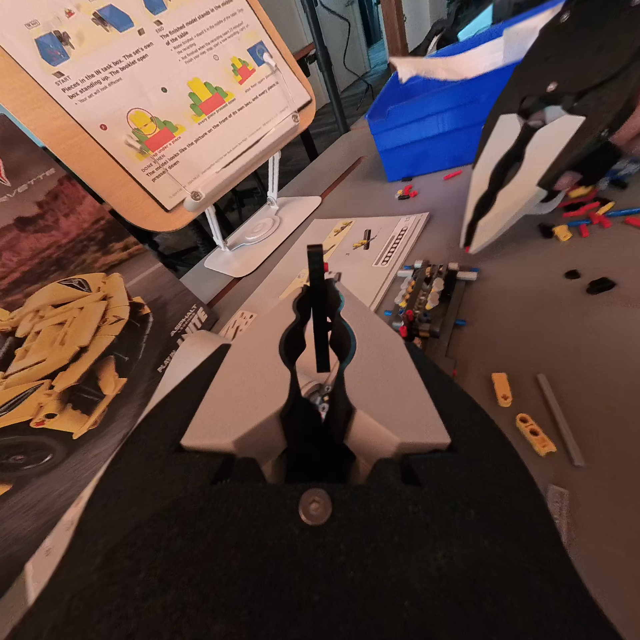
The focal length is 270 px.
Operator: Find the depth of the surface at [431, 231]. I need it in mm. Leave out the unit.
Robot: 325
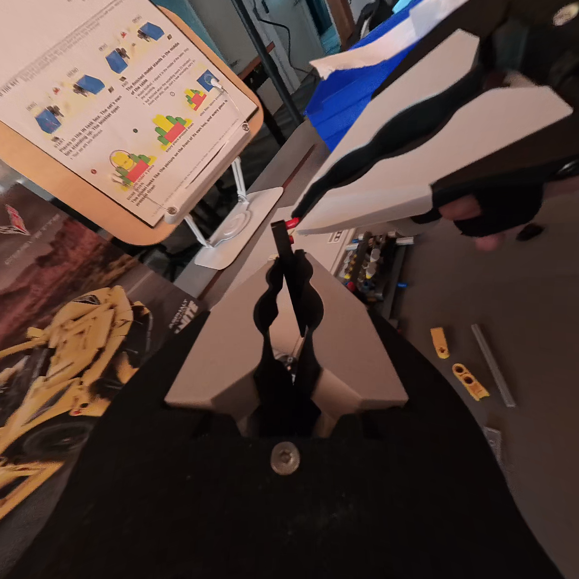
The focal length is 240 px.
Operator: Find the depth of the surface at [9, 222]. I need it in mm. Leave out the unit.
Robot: 250
